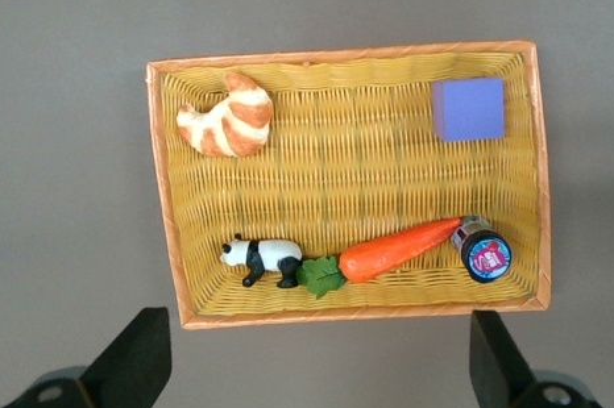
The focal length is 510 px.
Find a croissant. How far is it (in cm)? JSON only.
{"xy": [229, 116], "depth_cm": 53.1}
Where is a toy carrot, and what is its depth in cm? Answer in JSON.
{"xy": [393, 248], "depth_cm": 56.7}
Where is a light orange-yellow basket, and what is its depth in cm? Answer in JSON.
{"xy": [527, 63], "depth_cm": 51.9}
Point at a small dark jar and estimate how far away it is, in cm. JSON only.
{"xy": [484, 250], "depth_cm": 50.8}
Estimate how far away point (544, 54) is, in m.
0.577
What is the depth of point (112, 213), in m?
0.594
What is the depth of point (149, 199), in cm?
59.2
